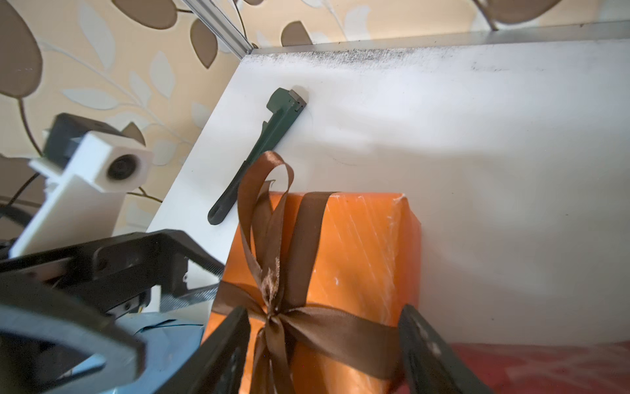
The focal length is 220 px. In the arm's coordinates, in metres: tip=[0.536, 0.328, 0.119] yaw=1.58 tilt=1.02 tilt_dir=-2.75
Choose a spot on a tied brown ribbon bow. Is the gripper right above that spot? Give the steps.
Tied brown ribbon bow: at (273, 314)
Spot straight below the gripper: (348, 316)
Error right in the picture ≈ -0.047 m
Error up in the picture ≈ 0.000 m
Picture right, in the arm's axes = (cos(yaw), sin(yaw)) = (cos(1.58), sin(1.58)) = (-0.009, 1.000)
Picture up, in the arm's axes = (-sin(yaw), cos(yaw)) = (-1.000, -0.009)
Move = error right · picture right + error up · picture up = -0.047 · (-0.009, 1.000) + 0.000 · (-1.000, -0.009) = (0.000, -0.047) m
Target = tip + move = (0.536, 0.328) + (0.000, -0.047) = (0.536, 0.281) m
Length of the move = √(0.000² + (-0.047)²) = 0.047 m
Lined up (within 0.02 m)? 0.047 ≥ 0.02, so no
